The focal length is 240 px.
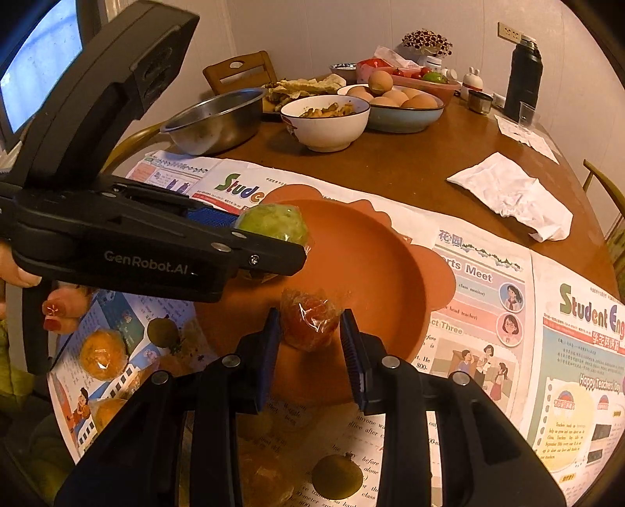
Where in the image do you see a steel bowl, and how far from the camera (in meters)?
[215,116], 0.258 meters

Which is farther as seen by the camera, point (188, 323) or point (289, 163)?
point (289, 163)

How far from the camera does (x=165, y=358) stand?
11.2 cm

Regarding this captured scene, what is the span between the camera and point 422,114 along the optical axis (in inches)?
10.50

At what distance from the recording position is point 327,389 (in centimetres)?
10.5

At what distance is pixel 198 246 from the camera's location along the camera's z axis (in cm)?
6.5

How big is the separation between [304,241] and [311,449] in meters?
0.126

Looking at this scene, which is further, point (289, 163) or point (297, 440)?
point (289, 163)

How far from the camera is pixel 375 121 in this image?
0.971 ft

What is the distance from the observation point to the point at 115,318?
16.3cm

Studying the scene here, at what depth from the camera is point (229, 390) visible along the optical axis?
0.065 m

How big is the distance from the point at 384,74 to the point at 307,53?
34.21 inches

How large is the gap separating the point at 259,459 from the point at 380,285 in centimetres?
13.2

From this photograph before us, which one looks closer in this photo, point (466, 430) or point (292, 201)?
point (466, 430)

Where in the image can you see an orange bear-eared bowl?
(383, 266)

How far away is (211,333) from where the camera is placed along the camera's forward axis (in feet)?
0.412

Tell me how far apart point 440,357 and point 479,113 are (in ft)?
2.012

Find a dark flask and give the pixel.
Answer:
(524, 78)

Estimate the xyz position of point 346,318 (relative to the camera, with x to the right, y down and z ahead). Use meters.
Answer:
(0.017, 0.029, 0.110)

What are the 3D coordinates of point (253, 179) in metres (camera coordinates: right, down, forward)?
(-0.062, -0.086, 0.249)

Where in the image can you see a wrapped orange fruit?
(102, 355)
